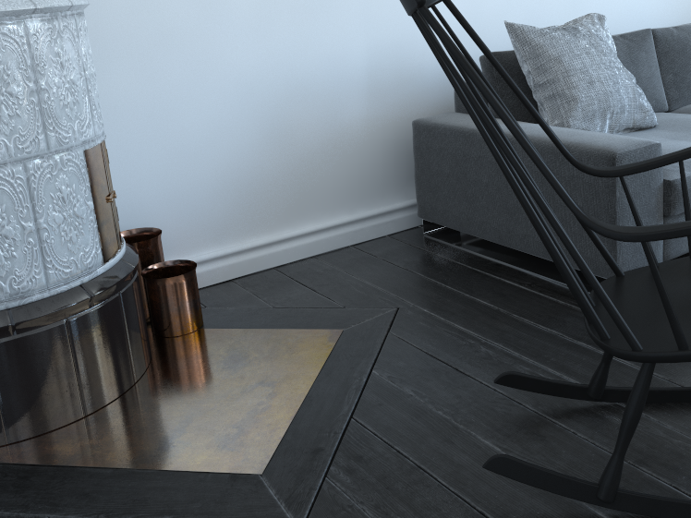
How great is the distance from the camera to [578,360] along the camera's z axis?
218 centimetres

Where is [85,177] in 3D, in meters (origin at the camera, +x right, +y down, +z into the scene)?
(-0.67, -0.21, 2.11)

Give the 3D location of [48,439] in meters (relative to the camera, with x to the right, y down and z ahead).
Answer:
(-0.72, 0.44, 2.08)

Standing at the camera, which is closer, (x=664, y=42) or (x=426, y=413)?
(x=426, y=413)

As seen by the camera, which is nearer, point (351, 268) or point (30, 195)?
point (30, 195)

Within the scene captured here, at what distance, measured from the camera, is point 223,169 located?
294 centimetres

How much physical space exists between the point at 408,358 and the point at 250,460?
0.58 meters

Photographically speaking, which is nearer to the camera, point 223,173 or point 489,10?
point 223,173

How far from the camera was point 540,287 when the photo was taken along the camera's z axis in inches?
105

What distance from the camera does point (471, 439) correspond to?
1.88 metres

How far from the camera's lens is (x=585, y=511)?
160cm

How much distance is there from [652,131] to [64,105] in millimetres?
2104

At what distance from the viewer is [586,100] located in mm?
2833

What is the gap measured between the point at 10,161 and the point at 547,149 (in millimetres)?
1556

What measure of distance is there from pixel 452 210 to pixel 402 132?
45cm

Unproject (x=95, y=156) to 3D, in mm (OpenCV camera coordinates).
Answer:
(-659, -272, 2167)

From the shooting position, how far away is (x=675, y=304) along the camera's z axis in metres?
1.61

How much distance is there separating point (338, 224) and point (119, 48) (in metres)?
1.07

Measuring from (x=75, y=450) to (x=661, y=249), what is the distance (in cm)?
178

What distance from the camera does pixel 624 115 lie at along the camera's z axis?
9.62ft

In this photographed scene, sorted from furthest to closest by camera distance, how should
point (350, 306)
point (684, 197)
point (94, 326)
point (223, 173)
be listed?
1. point (223, 173)
2. point (350, 306)
3. point (94, 326)
4. point (684, 197)

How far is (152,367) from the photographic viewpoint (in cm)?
240

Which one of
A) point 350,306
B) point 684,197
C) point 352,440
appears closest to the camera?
point 684,197
